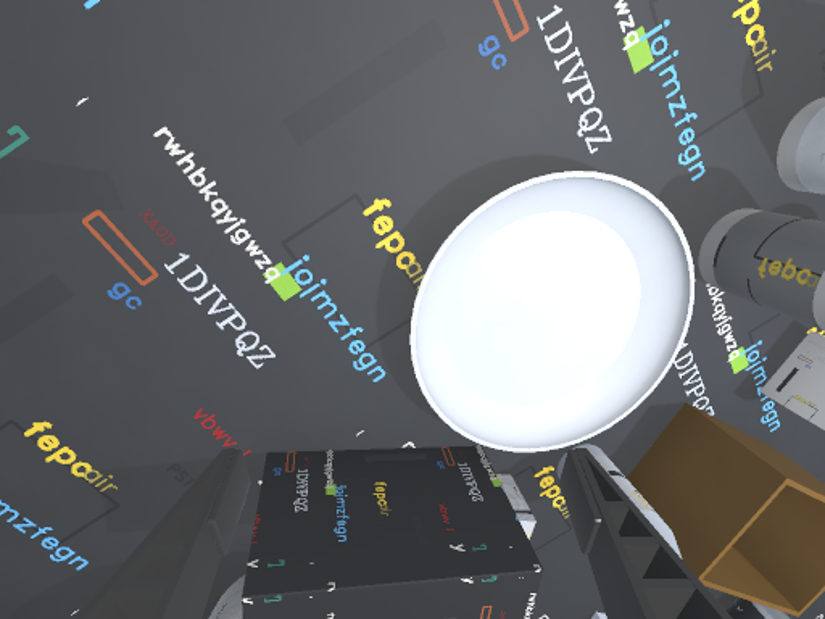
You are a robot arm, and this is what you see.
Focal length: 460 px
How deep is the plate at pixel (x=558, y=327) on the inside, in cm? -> about 2.1 centimeters
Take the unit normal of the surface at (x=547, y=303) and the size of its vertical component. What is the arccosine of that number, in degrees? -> about 0°
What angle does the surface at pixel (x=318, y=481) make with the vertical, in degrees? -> about 0°
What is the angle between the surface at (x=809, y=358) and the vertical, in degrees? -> about 0°
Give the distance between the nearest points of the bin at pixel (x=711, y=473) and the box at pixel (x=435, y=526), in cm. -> about 14.4 centimeters
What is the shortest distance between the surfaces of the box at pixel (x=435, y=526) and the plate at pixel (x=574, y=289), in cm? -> about 1.7 centimeters
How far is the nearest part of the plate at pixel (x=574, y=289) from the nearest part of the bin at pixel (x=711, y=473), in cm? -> about 7.0 centimeters
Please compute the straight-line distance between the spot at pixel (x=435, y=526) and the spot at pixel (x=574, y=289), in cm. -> about 19.3 centimeters
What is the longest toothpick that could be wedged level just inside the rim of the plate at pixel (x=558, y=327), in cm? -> about 20.6 centimeters
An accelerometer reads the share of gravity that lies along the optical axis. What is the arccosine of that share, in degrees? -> about 23°
